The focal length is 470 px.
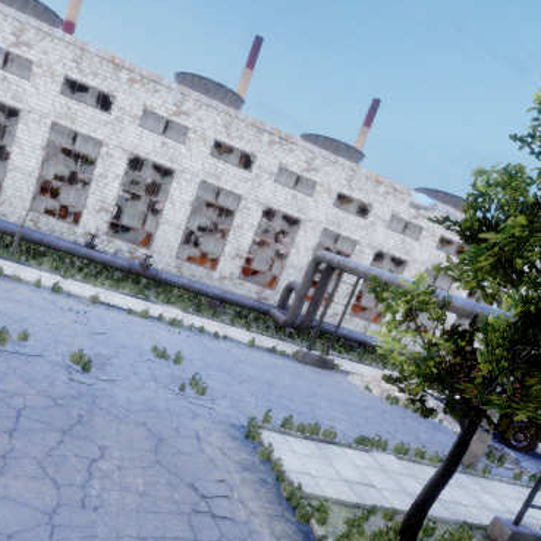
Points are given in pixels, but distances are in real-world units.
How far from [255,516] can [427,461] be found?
340 inches

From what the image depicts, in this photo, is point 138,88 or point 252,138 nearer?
point 138,88

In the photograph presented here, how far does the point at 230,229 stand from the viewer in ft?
101

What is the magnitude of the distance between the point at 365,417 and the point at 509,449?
8.05 metres

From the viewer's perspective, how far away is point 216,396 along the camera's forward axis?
13.8 meters

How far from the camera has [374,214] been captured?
34.2 metres

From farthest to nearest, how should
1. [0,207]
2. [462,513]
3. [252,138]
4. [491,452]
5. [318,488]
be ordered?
[252,138], [0,207], [491,452], [462,513], [318,488]

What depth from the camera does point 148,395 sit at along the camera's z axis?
12187mm

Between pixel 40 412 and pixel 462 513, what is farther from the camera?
pixel 462 513

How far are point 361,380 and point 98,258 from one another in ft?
48.7

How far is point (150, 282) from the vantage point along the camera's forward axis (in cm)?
2725

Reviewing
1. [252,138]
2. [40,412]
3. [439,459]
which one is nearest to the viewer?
[40,412]

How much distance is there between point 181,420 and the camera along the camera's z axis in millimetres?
11468

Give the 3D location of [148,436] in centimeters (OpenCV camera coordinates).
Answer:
(-277, 375, 1001)

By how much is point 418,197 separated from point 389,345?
27.1ft

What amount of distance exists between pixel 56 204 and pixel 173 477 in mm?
34746

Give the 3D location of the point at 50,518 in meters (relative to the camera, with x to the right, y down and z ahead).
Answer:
(-3.34, 3.76, 6.40)

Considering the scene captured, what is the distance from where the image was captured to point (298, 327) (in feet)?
86.0

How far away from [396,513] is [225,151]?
1384 inches

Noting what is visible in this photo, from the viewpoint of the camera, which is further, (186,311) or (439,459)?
(186,311)

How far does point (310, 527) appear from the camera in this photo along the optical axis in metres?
9.01

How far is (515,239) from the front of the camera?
8.15 metres

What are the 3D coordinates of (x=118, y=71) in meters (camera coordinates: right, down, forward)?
(-8.67, -11.01, 26.84)
